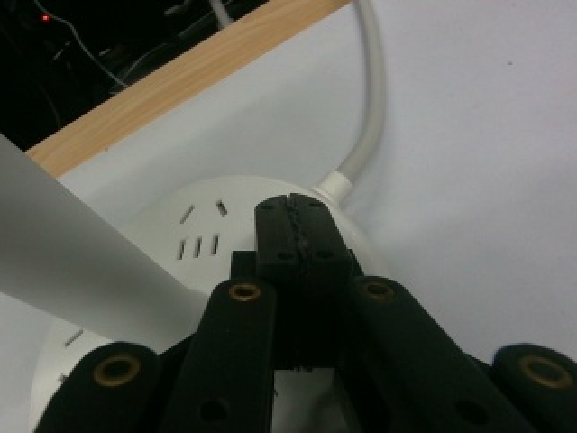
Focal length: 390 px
How far is the spot at (x=38, y=322) beyond the spot at (x=491, y=396) as seen from the camera? Answer: 5.0 inches.
The spot at (x=437, y=159) vs the spot at (x=76, y=143), which is nearer the lens? Answer: The spot at (x=437, y=159).
Okay, the spot at (x=547, y=150) versus the spot at (x=9, y=201): which one's closer to the camera? Answer: The spot at (x=9, y=201).
Tell me the distance from the camera to the spot at (x=485, y=62). Answer: 6.7 inches.
Distance of the spot at (x=547, y=150) relative to the spot at (x=485, y=62)? Answer: 2.0 inches.
Distance, the spot at (x=38, y=322) to the spot at (x=491, y=396)? Answer: 7.7 inches.
